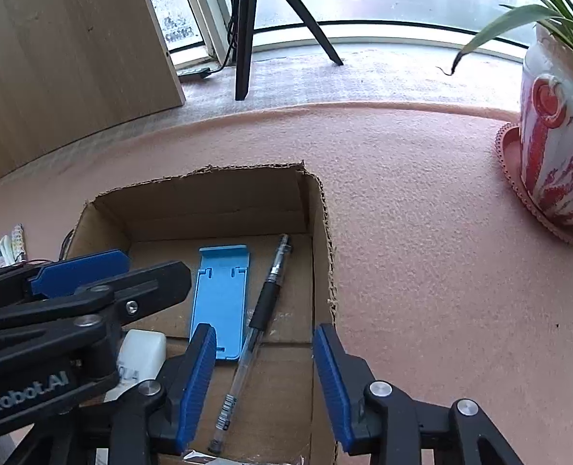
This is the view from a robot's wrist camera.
Comparing how far the spot at pixel (x=320, y=172) and the spot at pixel (x=300, y=167) are from the camera, the nearer is the spot at pixel (x=300, y=167).
From the lens, the spot at pixel (x=393, y=352) is about 16.8 centimeters away.
In camera coordinates, the spot at pixel (x=98, y=239) has a depth of 19.5 centimeters.
Comparing the spot at pixel (x=353, y=399) with the spot at pixel (x=417, y=45), the nearer to the camera is the spot at pixel (x=353, y=399).
